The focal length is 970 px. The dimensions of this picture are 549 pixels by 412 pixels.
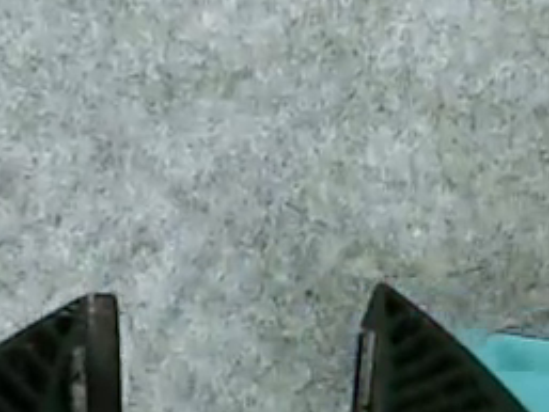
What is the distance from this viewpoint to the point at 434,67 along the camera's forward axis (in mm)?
207

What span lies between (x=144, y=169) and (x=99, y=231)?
0.015m

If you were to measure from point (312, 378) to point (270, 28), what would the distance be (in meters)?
0.072

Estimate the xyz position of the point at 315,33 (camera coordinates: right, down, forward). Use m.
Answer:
(0.008, -0.036, 0.202)

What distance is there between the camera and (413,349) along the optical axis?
12.2 centimetres

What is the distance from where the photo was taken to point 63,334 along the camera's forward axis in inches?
4.63

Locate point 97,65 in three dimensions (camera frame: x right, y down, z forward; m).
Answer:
(-0.036, -0.029, 0.193)

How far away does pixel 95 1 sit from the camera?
19.4 centimetres

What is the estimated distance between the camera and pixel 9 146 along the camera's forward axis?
19.0 centimetres

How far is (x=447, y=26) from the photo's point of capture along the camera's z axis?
0.208 m

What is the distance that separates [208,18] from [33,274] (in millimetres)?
63

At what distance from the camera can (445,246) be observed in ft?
0.677

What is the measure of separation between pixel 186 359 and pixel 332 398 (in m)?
0.030

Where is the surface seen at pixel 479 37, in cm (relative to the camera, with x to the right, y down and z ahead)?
(4.2, -3.5, 20.9)

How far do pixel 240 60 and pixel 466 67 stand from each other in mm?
48

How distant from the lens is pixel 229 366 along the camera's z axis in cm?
19.7

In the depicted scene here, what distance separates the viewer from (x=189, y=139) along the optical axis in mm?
196
